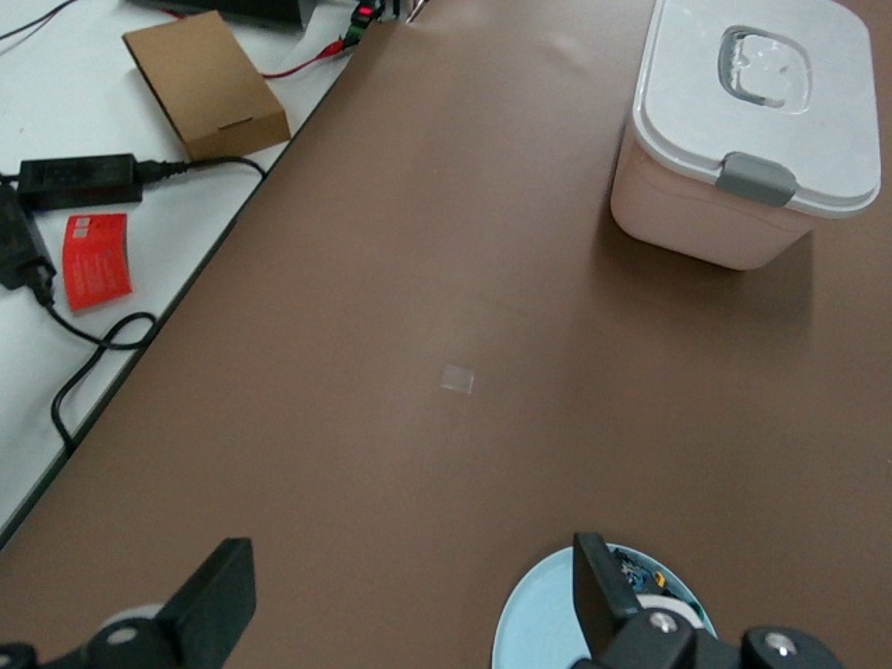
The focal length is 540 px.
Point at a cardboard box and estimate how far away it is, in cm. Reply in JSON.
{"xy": [205, 82], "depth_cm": 60.4}
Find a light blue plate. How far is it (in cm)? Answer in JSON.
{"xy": [537, 634], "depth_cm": 42.5}
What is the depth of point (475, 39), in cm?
76.6
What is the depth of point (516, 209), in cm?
62.7
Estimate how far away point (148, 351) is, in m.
0.505
